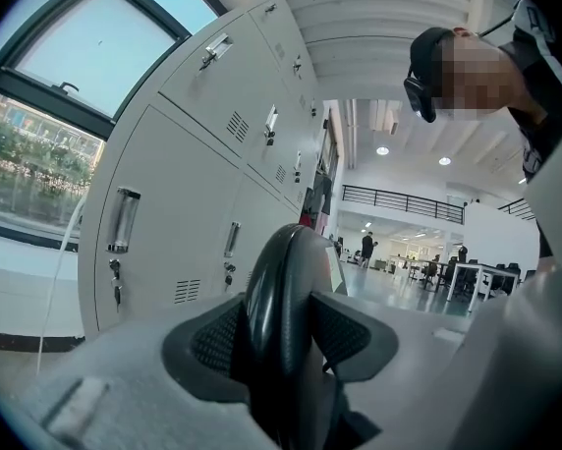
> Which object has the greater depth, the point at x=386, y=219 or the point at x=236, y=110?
the point at x=386, y=219
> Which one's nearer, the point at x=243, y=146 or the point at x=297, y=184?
the point at x=243, y=146
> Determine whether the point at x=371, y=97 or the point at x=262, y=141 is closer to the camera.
the point at x=262, y=141
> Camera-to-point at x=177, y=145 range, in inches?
about 8.7 inches
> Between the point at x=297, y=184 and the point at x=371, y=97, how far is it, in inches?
about 69.4 inches
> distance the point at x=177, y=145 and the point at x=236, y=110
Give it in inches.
about 7.6 inches
